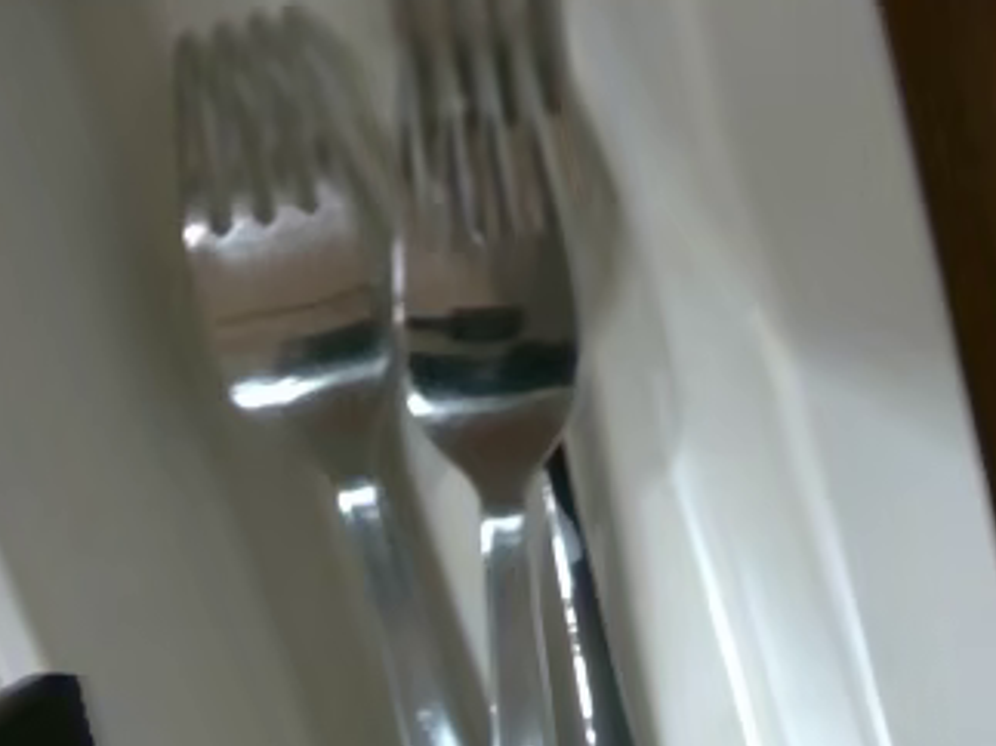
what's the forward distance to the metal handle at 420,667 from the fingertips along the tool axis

About 0.061 m.

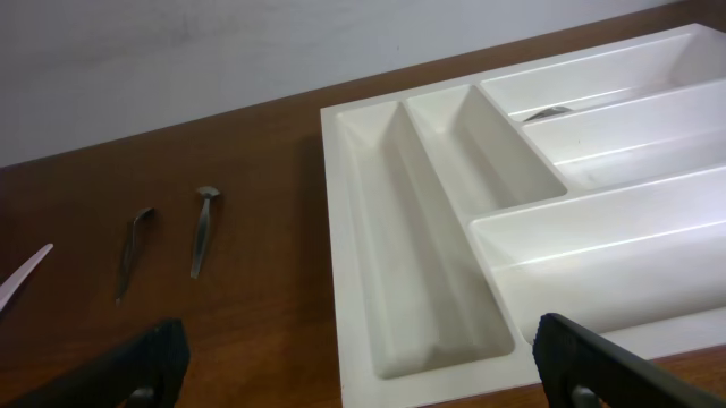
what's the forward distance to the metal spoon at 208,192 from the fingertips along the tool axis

About 0.318 m.

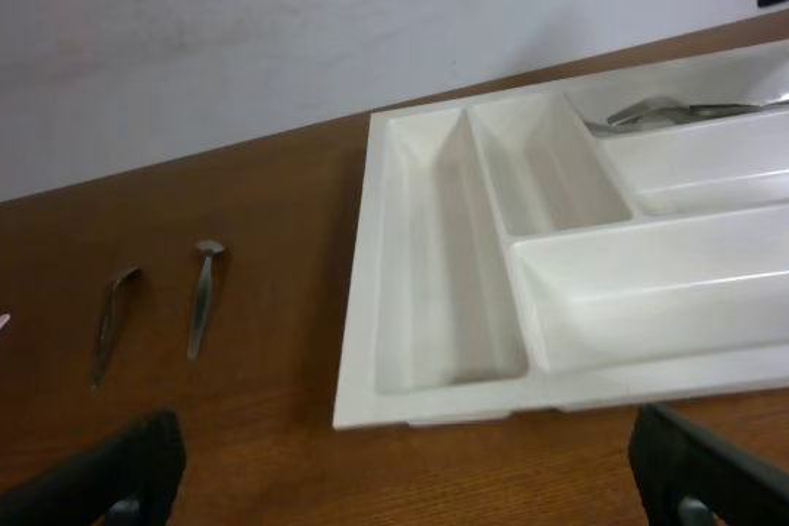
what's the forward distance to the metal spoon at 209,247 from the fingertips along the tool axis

About 0.304 m.

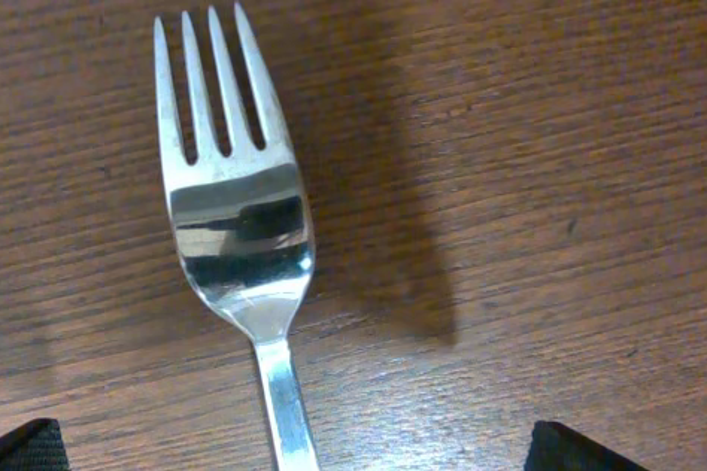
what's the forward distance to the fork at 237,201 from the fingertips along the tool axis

About 0.015 m.

